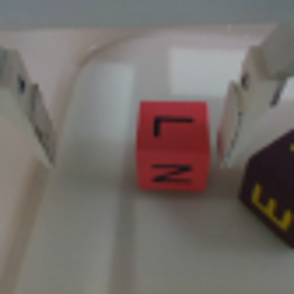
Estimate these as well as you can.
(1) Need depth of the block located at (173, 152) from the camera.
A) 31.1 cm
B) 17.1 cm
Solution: B
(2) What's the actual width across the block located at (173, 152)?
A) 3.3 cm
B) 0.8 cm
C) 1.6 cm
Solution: A
